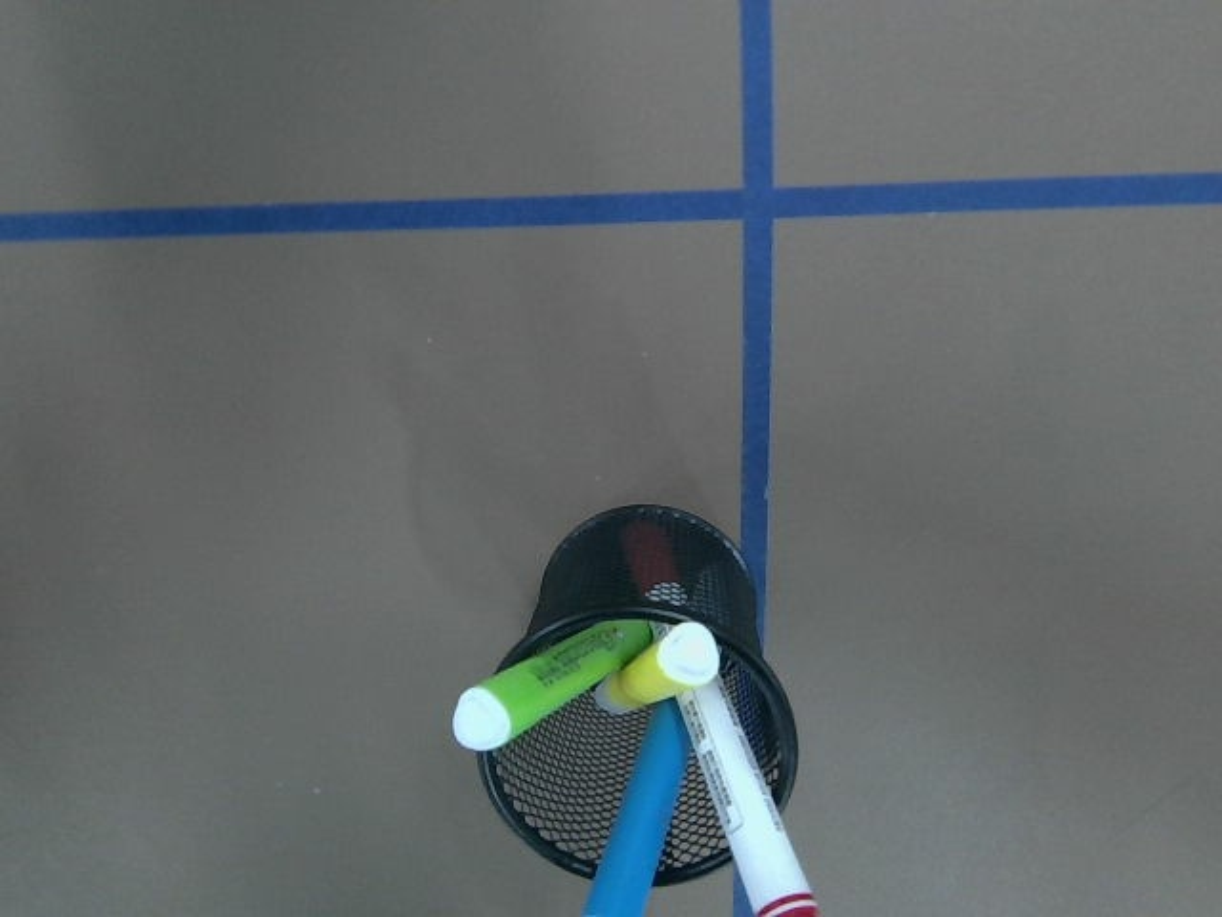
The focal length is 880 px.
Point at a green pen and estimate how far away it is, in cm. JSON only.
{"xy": [493, 711], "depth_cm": 21.1}
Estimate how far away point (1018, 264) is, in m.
0.296
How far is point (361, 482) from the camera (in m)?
0.333
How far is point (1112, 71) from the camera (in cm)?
28.0
